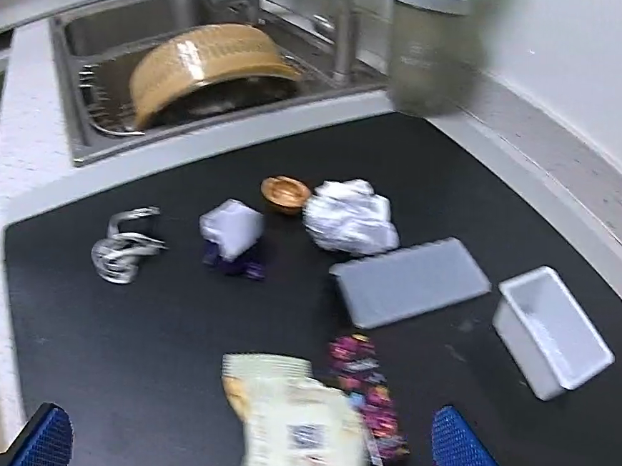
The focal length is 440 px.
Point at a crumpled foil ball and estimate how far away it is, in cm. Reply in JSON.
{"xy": [349, 219], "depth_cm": 28.6}
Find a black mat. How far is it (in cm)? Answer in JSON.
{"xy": [121, 376], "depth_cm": 25.9}
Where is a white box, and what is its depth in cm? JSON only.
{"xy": [553, 340], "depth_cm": 25.7}
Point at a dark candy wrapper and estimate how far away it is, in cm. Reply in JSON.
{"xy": [367, 397], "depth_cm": 22.3}
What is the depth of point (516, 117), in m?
0.396
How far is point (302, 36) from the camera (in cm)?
62.5
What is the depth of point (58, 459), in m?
0.095
